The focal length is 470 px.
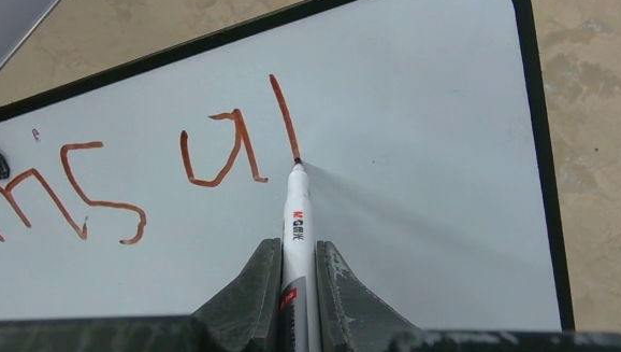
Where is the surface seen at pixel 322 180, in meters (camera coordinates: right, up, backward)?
(0.005, -0.002, -0.194)

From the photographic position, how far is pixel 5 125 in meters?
0.197

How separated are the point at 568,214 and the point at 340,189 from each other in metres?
0.226

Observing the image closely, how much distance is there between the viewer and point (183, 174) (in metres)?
0.200

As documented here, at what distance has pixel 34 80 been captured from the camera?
552 mm

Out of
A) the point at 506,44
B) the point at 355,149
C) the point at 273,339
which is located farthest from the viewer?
the point at 355,149

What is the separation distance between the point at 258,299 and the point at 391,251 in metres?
0.119

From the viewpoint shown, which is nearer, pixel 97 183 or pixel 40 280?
pixel 97 183

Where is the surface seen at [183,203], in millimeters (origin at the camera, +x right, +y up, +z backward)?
(-56, -12, -206)

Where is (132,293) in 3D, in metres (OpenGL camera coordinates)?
(-0.088, -0.058, -0.229)

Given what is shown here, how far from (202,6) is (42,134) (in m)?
0.356

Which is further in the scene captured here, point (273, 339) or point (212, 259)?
point (212, 259)

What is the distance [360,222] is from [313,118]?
0.160 feet

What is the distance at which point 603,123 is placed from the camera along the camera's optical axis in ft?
1.153

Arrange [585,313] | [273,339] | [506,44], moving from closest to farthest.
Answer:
[273,339]
[506,44]
[585,313]

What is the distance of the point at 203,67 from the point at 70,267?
0.407 feet

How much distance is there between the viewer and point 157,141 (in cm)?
19.5

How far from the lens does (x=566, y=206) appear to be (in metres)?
0.339

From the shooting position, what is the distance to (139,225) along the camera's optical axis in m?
0.213

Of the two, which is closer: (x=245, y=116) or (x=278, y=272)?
(x=278, y=272)

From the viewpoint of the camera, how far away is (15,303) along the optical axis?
9.41 inches

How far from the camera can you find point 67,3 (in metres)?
0.584
